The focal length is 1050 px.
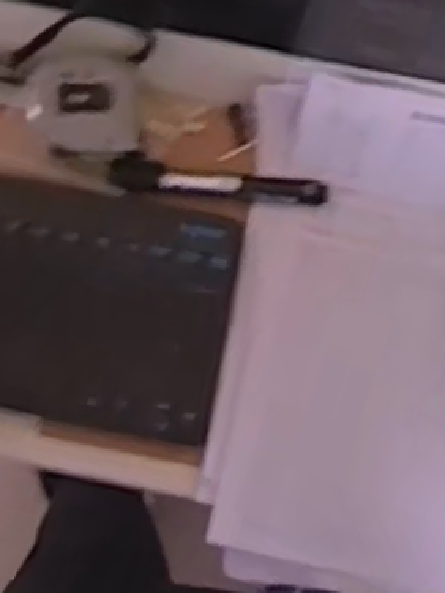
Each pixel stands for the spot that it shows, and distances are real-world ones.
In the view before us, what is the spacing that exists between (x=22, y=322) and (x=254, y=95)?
19.8 cm

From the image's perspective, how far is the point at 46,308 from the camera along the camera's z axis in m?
0.644

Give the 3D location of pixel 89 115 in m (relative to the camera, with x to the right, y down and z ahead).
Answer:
(-0.082, -0.111, 0.640)

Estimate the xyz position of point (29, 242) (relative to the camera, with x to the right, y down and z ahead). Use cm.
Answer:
(-11.8, -3.4, 64.5)

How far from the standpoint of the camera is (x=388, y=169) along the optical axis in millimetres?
642

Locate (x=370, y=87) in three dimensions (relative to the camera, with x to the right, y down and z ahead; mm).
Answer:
(90, -127, 625)

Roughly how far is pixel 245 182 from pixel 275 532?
20.9 centimetres

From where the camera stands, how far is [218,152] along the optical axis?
66.7cm

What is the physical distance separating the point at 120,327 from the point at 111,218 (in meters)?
0.067

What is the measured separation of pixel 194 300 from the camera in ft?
2.117

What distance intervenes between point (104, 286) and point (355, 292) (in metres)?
0.154

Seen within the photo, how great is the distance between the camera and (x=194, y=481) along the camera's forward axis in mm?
646

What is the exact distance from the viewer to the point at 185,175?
656 millimetres

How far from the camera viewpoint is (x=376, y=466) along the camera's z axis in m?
0.646

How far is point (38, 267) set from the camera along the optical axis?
64.4 centimetres

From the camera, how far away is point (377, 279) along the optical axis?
2.136ft

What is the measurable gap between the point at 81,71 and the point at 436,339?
273mm

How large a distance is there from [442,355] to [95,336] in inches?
8.36
